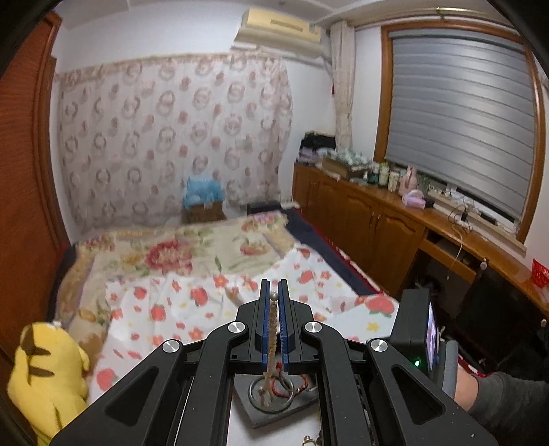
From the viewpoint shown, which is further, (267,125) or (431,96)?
(267,125)

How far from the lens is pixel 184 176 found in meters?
1.785

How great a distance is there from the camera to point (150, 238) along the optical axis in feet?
3.632

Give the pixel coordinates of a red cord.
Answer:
[287, 387]

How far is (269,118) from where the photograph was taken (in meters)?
1.835

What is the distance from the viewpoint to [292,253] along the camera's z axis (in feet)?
3.342

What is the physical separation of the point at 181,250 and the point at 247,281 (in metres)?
0.456

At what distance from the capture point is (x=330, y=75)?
185.2cm

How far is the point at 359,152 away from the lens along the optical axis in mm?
1886

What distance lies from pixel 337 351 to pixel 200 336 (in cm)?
67.3

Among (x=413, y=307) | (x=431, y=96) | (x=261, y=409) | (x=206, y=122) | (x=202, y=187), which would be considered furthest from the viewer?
(x=202, y=187)

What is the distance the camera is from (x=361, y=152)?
73.37 inches

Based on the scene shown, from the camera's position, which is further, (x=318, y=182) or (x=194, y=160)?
(x=318, y=182)

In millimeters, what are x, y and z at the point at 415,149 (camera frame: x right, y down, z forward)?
(1191, -713, 1396)

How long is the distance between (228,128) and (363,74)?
1.466 m

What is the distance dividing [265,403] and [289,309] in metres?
0.255

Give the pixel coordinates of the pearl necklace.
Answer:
(272, 337)

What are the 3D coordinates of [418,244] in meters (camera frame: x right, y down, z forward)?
(0.909, 0.071, 1.106)

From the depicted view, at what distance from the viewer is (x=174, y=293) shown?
0.736 meters
